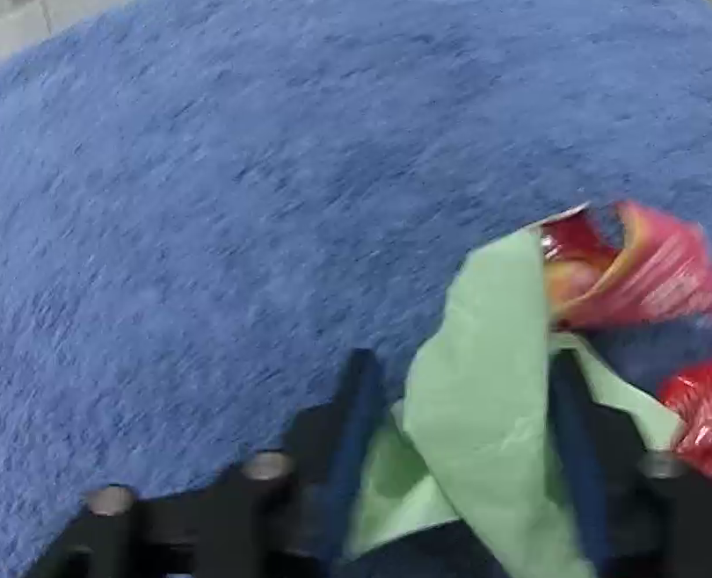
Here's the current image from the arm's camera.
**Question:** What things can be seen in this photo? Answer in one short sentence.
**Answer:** A black gripper, a crumpled light green sheet, a pink-red wrapper and a shiny red item are on or above a blue rug.

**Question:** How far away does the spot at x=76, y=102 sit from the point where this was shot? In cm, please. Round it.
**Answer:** 18

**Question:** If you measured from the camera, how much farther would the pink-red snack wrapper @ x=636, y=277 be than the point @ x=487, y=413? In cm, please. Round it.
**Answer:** 3

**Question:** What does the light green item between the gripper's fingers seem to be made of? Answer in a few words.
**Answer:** Paper or a paper-like sheet

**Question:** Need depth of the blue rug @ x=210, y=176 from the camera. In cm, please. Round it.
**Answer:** 17

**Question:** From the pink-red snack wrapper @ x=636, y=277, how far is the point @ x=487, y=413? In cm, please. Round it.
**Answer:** 6

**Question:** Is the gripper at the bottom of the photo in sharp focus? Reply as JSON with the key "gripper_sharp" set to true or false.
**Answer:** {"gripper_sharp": false}

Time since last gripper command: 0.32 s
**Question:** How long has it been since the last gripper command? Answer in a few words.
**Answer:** 0.32 s

